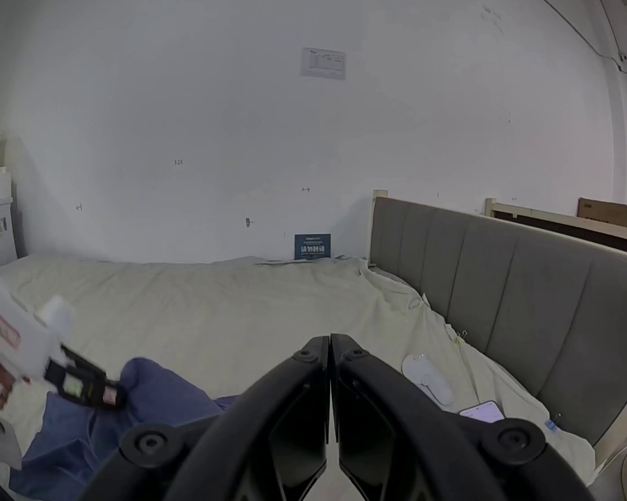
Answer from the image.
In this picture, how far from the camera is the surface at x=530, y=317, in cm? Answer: It's 33 cm away.
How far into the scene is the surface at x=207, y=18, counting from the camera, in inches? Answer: Estimated at 33 in.
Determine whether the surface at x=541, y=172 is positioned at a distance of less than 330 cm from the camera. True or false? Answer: true
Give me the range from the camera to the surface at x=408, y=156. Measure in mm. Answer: The camera is 1199 mm from the surface at x=408, y=156.
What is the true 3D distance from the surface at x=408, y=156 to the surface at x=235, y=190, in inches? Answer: It comes to 35 in.
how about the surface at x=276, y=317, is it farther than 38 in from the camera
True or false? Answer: false
